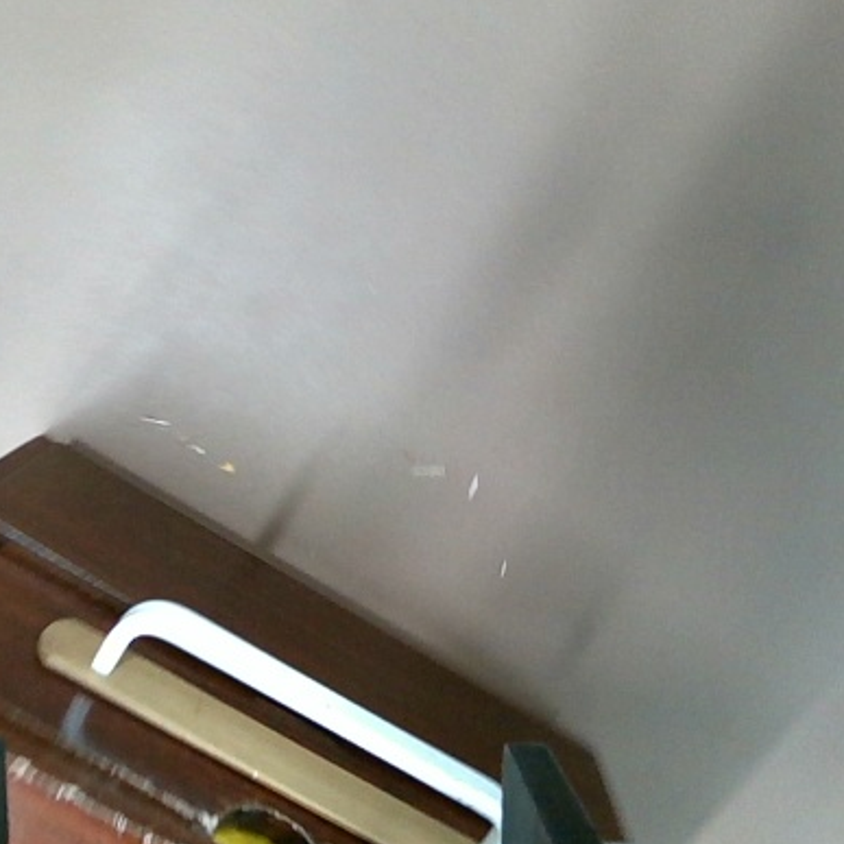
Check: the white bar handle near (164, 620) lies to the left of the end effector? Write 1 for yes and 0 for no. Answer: 1
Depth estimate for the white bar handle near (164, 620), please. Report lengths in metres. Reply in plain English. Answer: Depth: 0.285 m.
